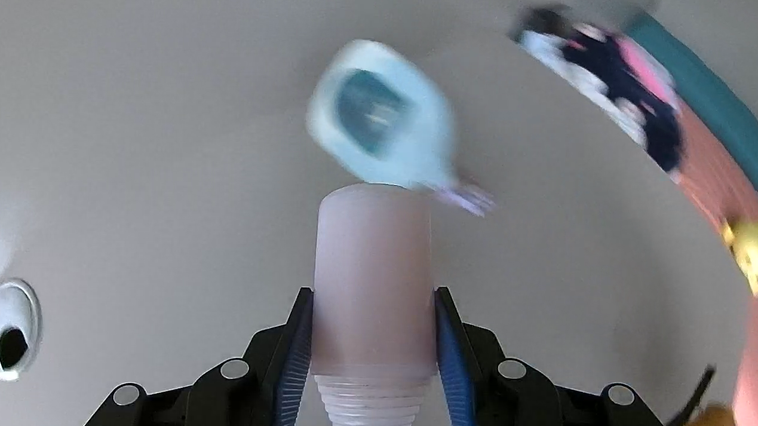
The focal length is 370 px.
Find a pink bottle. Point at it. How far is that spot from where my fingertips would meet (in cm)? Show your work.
Where the fingertips would meet: pixel (374, 317), depth ≈ 13.1 cm
Pink bottle: pixel (372, 342), depth ≈ 10.0 cm
Forward = object depth - fingertip depth = 10.0 - 13.1 = -3.1 cm
Right of the fingertips ≈ 0.0 cm
Down from the fingertips ≈ -0.1 cm
Distance = sqrt(forward^2 + right^2 + down^2) = sqrt((-3.1)^2 + 0.0^2 + (-0.1)^2) = 3.1 cm
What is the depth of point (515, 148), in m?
0.30
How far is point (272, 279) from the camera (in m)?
0.20
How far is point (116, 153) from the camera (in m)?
0.19
